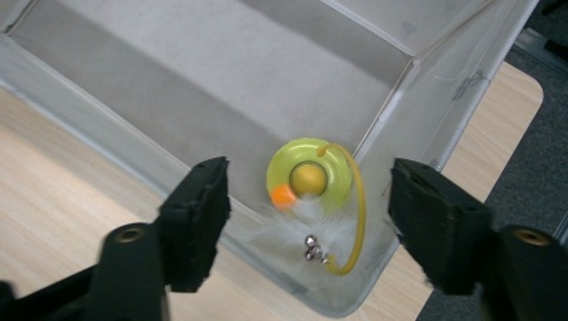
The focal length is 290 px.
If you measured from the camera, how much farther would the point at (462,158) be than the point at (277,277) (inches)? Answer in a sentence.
It's 7.7 inches farther away.

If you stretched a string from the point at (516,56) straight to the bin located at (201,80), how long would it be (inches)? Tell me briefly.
Close to 45.3 inches.

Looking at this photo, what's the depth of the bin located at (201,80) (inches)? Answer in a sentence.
It's about 14.0 inches away.

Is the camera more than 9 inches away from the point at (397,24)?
yes

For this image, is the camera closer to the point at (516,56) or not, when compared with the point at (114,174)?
no

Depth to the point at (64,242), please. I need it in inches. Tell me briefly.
Around 13.5 inches.

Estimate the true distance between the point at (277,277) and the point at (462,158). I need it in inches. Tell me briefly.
Somewhere around 11.8 inches.

